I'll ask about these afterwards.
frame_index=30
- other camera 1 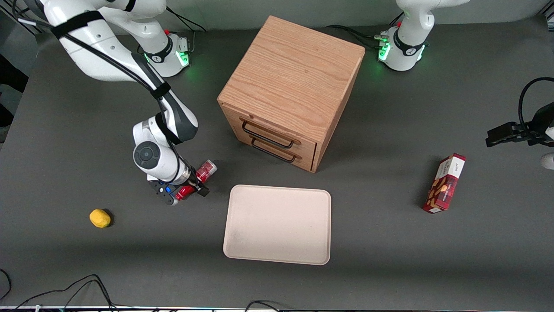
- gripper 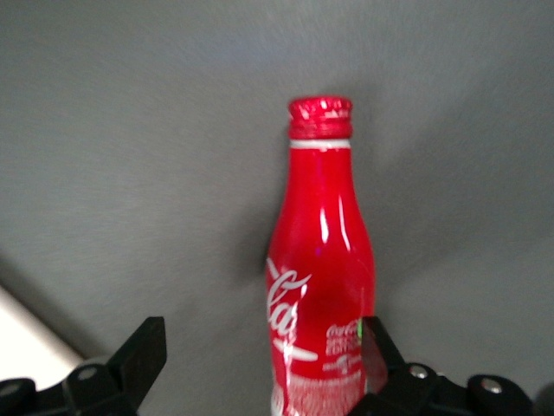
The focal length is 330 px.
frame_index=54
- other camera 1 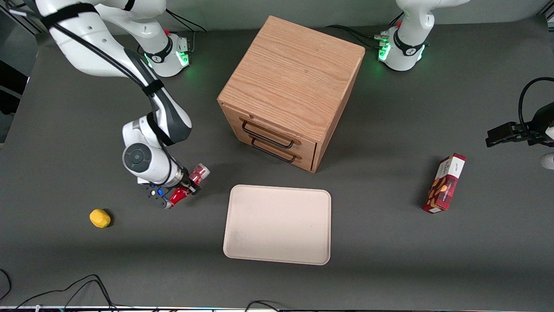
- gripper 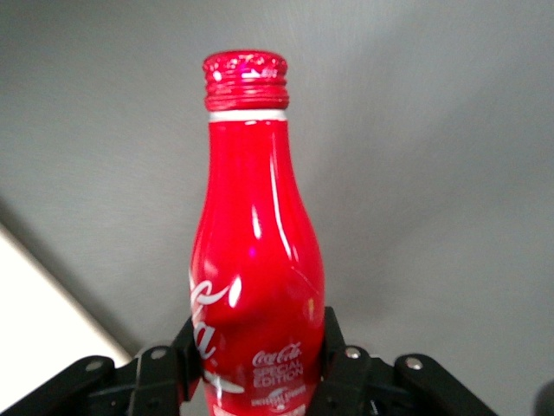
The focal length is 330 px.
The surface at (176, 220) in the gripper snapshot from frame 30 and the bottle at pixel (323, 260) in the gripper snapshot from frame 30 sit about 9 centimetres from each other.
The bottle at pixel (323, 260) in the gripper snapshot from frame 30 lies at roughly 14 centimetres from the camera.
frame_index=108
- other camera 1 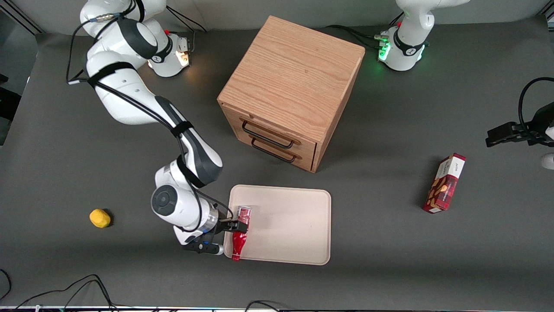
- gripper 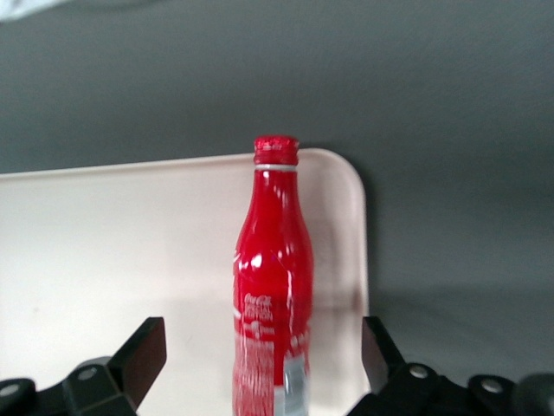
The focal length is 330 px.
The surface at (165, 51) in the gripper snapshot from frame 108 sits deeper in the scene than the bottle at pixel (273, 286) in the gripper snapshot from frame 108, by 8 centimetres.
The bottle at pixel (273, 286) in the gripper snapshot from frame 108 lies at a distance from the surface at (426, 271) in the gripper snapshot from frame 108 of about 11 centimetres.
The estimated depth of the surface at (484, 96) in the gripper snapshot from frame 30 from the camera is 17 centimetres.
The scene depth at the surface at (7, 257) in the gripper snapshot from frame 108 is 33 centimetres.
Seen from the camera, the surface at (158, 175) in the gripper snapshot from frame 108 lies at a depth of 28 centimetres.
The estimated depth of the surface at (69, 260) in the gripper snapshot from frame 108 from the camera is 31 centimetres.
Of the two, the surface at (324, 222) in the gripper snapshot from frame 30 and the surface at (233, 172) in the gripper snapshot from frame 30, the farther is the surface at (233, 172) in the gripper snapshot from frame 30.
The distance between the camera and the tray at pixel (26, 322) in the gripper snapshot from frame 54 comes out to 24 centimetres.
